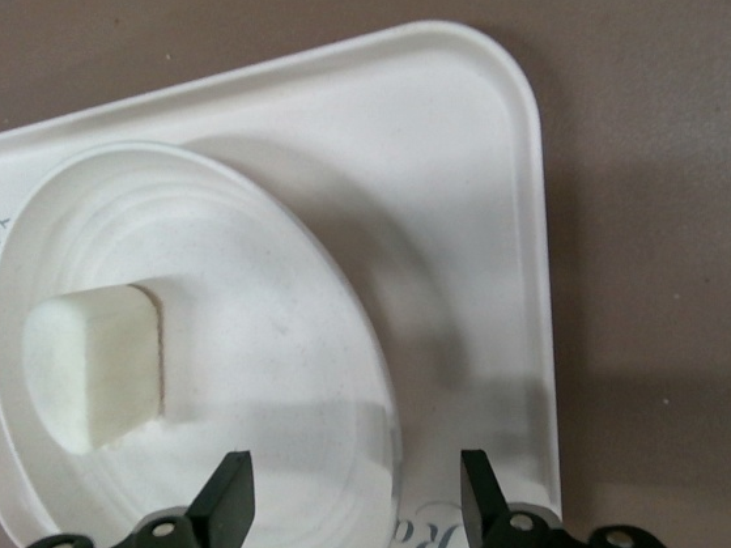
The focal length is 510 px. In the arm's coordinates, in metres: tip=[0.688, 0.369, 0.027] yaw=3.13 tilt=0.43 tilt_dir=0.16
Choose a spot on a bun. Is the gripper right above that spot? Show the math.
Bun: at (96, 364)
Where the gripper would land: (385, 439)
Offset right in the picture ≈ -0.106 m
Offset up in the picture ≈ 0.025 m
Picture right, in the arm's axes = (cos(yaw), sin(yaw)) = (cos(3.13), sin(3.13)) = (-1.000, 0.012)
Picture up, in the arm's axes = (-sin(yaw), cos(yaw)) = (-0.012, -1.000)
Move = offset right × picture right + offset up × picture up = -0.106 × (-1.000, 0.012) + 0.025 × (-0.012, -1.000) = (0.106, -0.026) m
Target = tip + move = (0.688, 0.369) + (0.106, -0.026) = (0.794, 0.343) m
Length of the move = √(0.106² + (-0.026)²) = 0.109 m
Lined up (within 0.02 m)? 0.109 ≥ 0.02, so no
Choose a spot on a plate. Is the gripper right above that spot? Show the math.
Plate: at (283, 364)
Where the gripper would land: (385, 439)
Offset right in the picture ≈ -0.044 m
Offset up in the picture ≈ 0.022 m
Picture right, in the arm's axes = (cos(yaw), sin(yaw)) = (cos(3.13), sin(3.13)) = (-1.000, 0.012)
Picture up, in the arm's axes = (-sin(yaw), cos(yaw)) = (-0.012, -1.000)
Move = offset right × picture right + offset up × picture up = -0.044 × (-1.000, 0.012) + 0.022 × (-0.012, -1.000) = (0.044, -0.023) m
Target = tip + move = (0.688, 0.369) + (0.044, -0.023) = (0.732, 0.346) m
Length of the move = √(0.044² + (-0.023)²) = 0.050 m
Lined up (within 0.02 m)? 0.050 ≥ 0.02, so no
